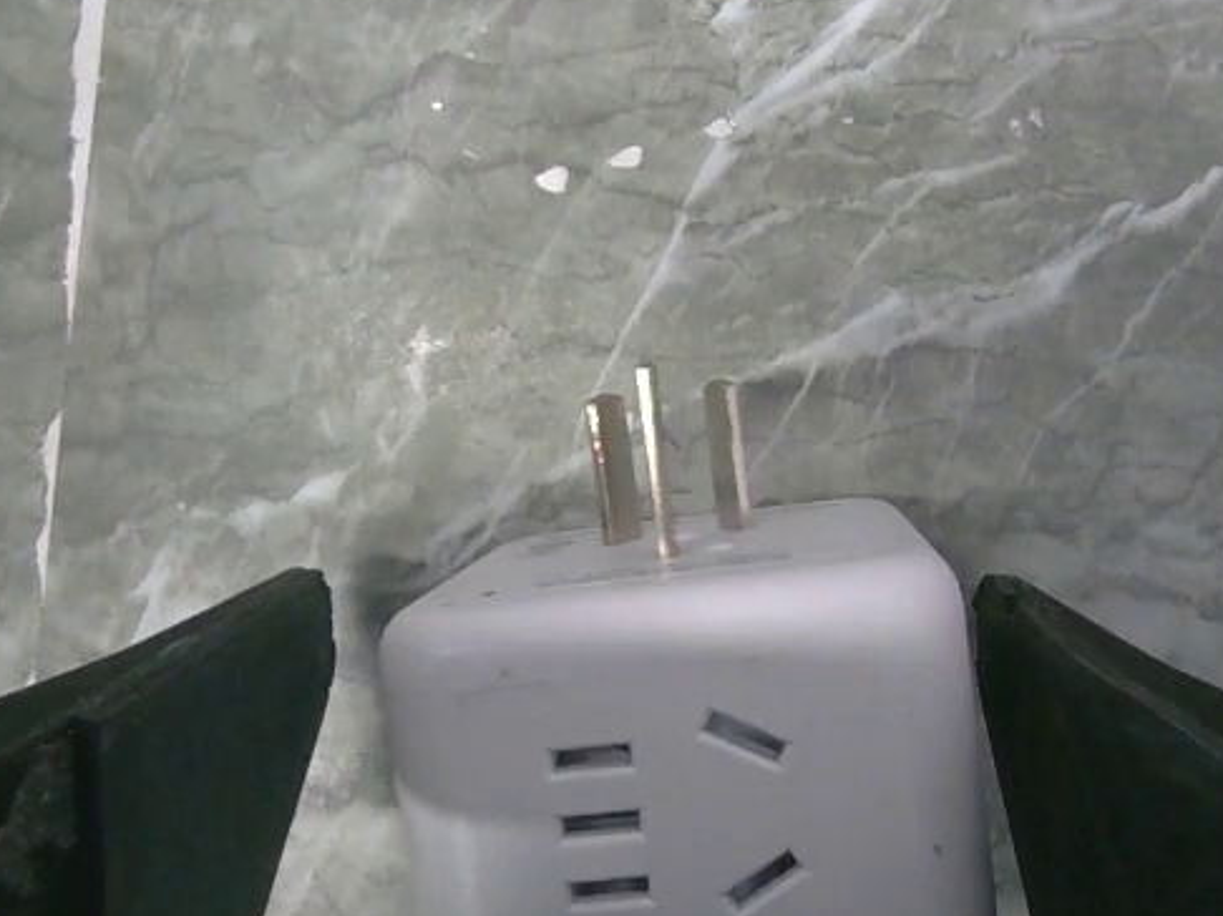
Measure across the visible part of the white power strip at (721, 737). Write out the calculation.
Actual span ≈ 5.5 cm
Endpoints: (395, 762), (977, 718)
Span in pixels = √((977 − 395)² + (762 − 718)²) = 584 px
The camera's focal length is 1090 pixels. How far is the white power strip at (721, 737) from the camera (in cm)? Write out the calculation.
Depth = focal length × actual span / span in pixels = 1090 × 5.5 / 584 = 10.3 cm
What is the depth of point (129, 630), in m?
0.16
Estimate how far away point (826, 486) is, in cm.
15.4
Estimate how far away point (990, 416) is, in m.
0.15
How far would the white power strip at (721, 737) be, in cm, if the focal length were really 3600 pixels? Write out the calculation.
Depth = focal length × actual span / span in pixels = 3600 × 5.5 / 584 = 33.9 cm
